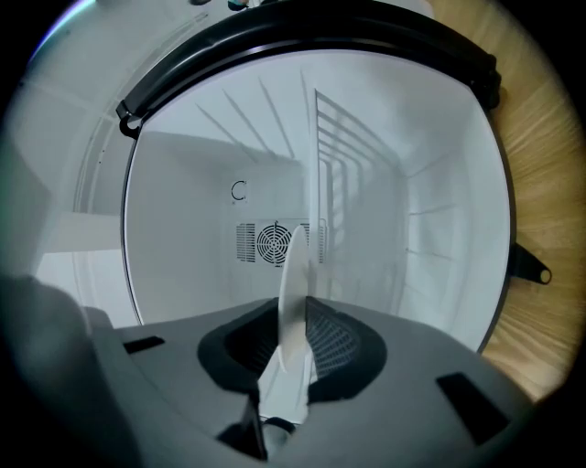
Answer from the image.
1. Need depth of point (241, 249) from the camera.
30.2 cm
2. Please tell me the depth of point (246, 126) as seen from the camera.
15.8 cm
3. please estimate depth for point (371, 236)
24.8 cm
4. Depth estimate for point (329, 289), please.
27.0 cm
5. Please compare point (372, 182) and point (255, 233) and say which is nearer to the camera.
point (372, 182)
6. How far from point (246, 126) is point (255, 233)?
20.1 cm
